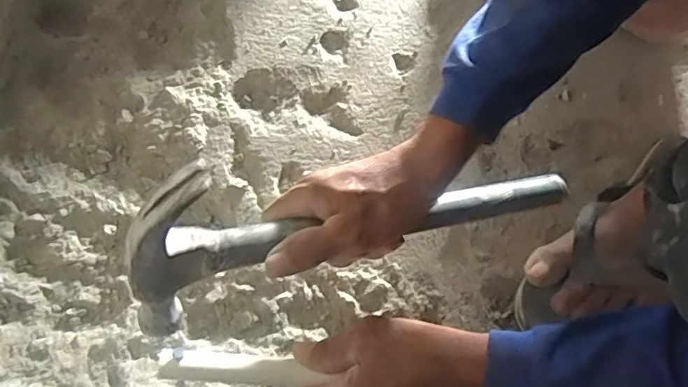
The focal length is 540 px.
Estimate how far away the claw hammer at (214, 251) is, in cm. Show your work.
Opposite edges: (136, 318), (559, 174)
Physical size across the view: about 31.1 cm
Size in pixels = sqrt((559 - 136)^2 + (318 - 174)^2) = 447 px
Distance = focal length * physical size / size in pixels = 540 * 31.1 / 447 = 37.6 cm
